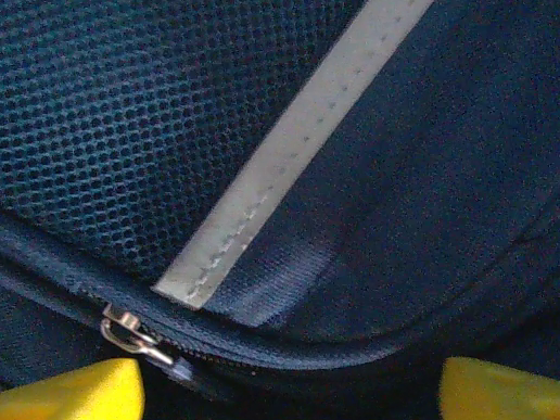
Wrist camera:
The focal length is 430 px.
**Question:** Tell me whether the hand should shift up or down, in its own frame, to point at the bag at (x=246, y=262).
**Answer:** up

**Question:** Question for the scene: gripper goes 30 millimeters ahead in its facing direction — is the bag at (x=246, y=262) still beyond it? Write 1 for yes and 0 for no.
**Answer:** 0

